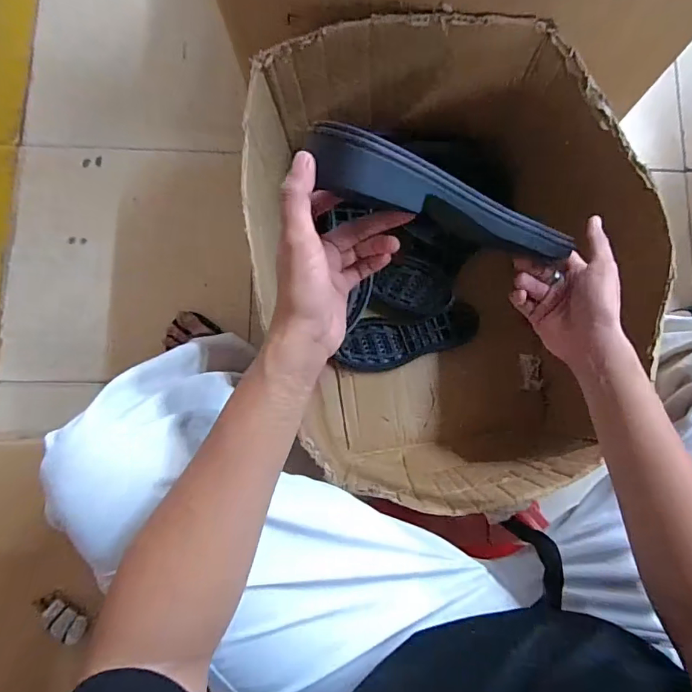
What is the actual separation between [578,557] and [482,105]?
575 mm

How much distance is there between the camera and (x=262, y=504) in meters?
0.327

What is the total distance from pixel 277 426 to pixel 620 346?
0.261 meters

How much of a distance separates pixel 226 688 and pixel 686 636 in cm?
32.9

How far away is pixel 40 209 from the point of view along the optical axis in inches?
33.14

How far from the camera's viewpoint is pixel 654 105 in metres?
0.854

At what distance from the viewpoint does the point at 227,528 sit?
0.313 meters

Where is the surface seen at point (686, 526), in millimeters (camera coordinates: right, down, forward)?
(243, 127, 315)

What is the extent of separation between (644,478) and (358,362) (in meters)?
0.499

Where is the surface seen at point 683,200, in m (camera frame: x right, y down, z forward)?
(0.636, -0.273, 0.817)

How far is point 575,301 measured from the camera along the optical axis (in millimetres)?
373

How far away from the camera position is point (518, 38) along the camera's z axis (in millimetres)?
518

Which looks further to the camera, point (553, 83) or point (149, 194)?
point (149, 194)

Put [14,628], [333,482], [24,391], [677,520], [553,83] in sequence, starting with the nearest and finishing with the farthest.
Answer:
[677,520]
[333,482]
[553,83]
[14,628]
[24,391]

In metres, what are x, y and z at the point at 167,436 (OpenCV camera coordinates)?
(-0.126, 0.065, 0.366)

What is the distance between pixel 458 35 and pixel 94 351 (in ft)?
2.332

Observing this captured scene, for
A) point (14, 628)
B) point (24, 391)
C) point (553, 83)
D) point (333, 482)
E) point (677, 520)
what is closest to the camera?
point (677, 520)

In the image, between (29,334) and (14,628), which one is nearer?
(14,628)

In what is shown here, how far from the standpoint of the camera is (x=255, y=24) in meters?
0.553

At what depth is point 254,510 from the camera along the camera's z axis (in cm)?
32.3

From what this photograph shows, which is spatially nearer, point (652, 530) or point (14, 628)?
point (652, 530)

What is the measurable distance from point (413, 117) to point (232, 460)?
0.596 m

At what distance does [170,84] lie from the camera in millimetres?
862
